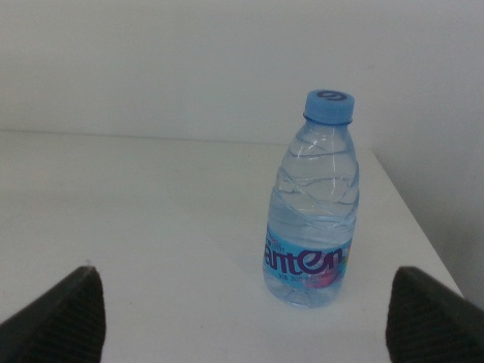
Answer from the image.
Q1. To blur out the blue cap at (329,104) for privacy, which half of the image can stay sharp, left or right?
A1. left

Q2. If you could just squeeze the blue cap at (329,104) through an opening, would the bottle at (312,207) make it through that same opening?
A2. no

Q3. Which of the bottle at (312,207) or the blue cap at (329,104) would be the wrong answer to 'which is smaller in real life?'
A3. the bottle

